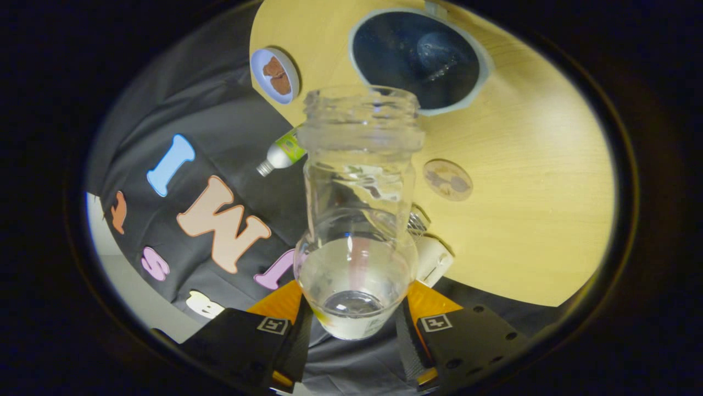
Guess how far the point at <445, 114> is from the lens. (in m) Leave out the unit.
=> 0.171
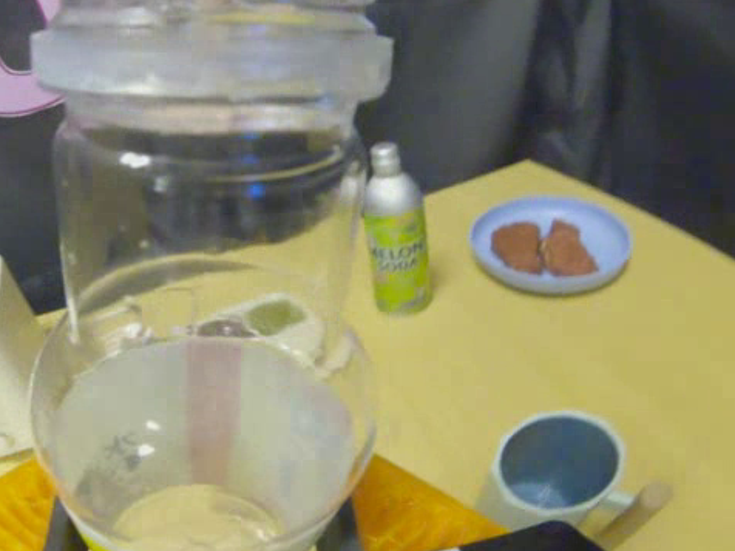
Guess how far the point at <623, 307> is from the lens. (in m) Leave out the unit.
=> 0.476
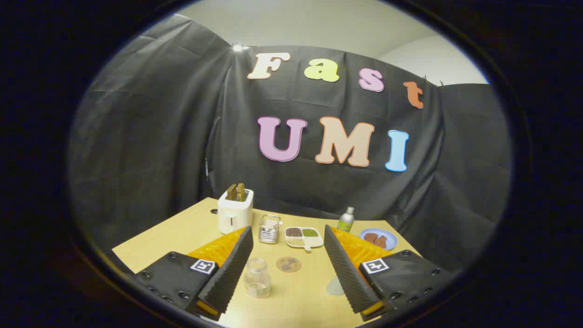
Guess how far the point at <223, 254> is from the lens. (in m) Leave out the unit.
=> 0.081
